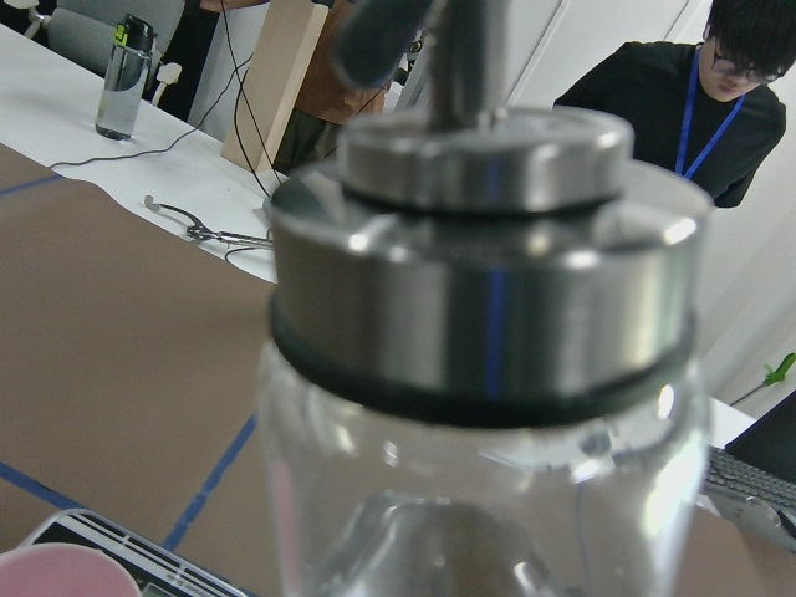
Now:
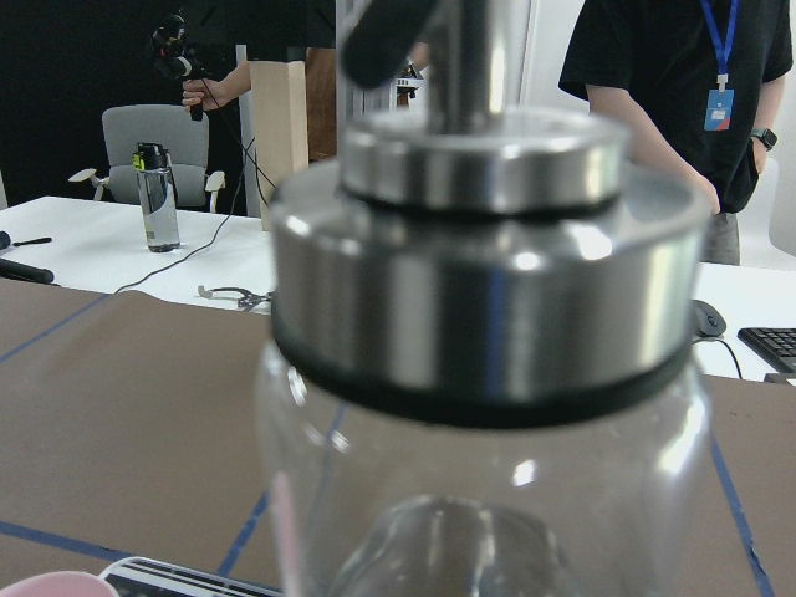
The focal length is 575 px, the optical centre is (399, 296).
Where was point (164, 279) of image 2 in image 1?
[108, 171]
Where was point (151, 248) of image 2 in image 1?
[97, 128]
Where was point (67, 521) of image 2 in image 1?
[0, 441]
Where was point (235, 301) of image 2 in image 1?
[184, 227]
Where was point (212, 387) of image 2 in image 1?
[170, 329]
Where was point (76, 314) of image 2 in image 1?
[23, 187]
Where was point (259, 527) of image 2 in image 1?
[209, 505]
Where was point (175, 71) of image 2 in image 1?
out of view
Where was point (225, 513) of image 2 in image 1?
[176, 479]
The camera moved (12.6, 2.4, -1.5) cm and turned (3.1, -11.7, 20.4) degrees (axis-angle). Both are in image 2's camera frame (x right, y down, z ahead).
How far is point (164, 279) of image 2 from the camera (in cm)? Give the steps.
Match in image 1: (108, 171)
Lens distortion: small
Corrected for the turn = (108, 171) rotated by (-3.1, 11.7, -20.4) degrees = (225, 291)
Parallax in x = 225 - 164 = 61 px
Pixels from centre = 225 - 399 = -174 px
Depth = (focal length * move right - pixels from centre * move ahead) / parallax = (575 * 12.6 - (-174) * (-1.5)) / 61 = (7245 - 261) / 61 = 6984 / 61 = 114.5 cm
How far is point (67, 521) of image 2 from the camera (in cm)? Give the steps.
Match in image 1: (0, 441)
Lens distortion: small
Corrected for the turn = (0, 441) rotated by (-3.1, 11.7, -20.4) degrees = (218, 559)
Parallax in x = 218 - 67 = 151 px
Pixels from centre = 218 - 399 = -181 px
Depth = (focal length * move right - pixels from centre * move ahead) / parallax = (575 * 12.6 - (-181) * (-1.5)) / 151 = (7245 - 271.5) / 151 = 6973.5 / 151 = 46.2 cm
